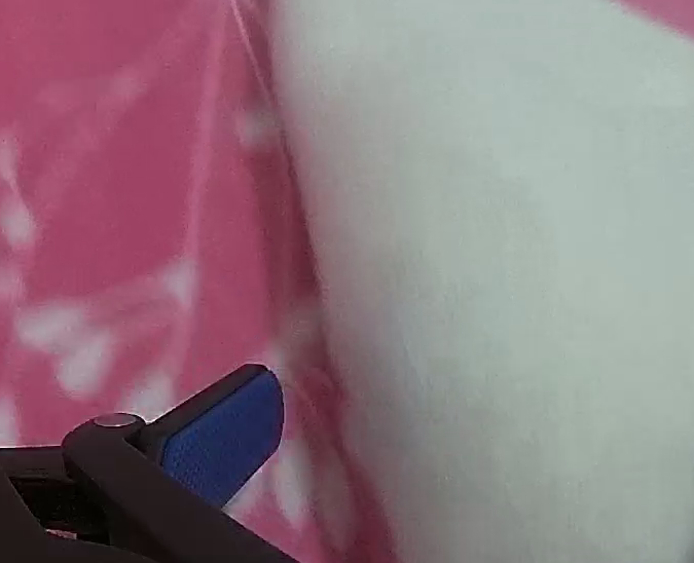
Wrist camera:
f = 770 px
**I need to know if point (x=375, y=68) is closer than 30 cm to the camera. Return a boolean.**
true

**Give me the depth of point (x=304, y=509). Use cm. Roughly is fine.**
16 cm

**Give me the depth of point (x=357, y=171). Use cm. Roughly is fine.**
17 cm

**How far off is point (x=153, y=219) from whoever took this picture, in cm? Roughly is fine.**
19 cm

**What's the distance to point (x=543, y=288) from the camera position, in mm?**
148 mm

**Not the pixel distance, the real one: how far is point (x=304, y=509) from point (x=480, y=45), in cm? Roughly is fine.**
12 cm

